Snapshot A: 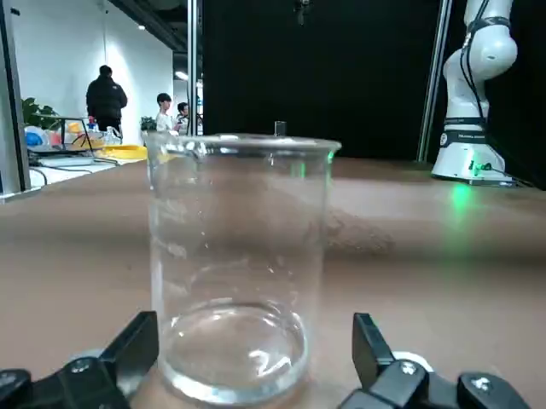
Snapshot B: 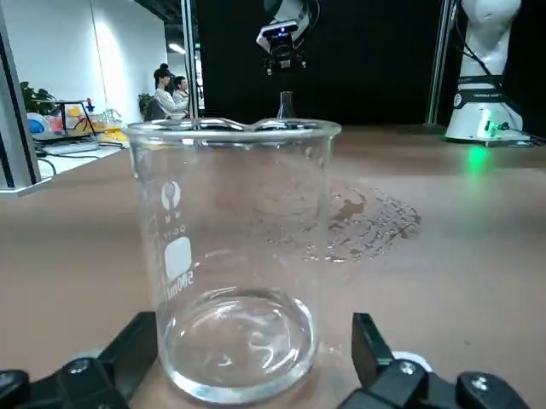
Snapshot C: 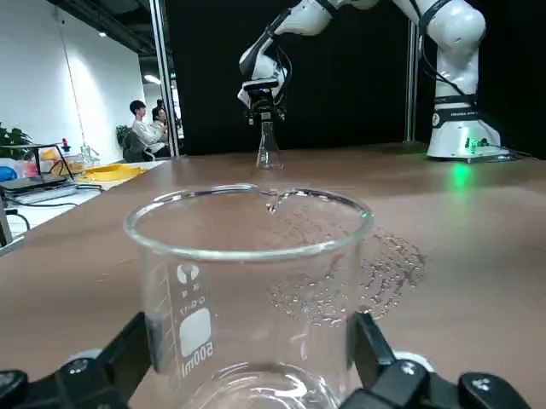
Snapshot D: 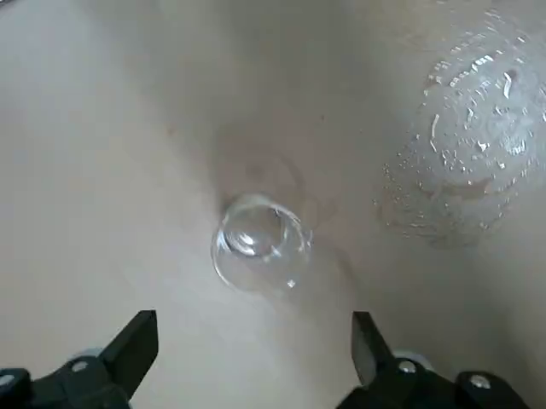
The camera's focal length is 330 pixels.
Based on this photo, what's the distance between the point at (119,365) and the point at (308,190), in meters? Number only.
0.345
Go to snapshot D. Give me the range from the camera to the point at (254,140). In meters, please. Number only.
0.416
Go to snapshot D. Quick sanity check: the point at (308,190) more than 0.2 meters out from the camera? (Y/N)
Y
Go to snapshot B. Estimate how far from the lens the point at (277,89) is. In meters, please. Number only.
1.576
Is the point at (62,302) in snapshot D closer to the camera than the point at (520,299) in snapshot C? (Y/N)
N
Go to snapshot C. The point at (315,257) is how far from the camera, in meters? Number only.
0.137
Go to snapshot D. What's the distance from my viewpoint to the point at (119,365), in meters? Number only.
0.108
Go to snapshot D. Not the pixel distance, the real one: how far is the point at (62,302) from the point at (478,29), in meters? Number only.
0.643
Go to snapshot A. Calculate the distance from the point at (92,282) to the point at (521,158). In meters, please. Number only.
1.155
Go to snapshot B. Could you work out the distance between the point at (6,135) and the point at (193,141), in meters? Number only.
0.447
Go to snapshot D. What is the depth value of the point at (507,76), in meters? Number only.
0.448
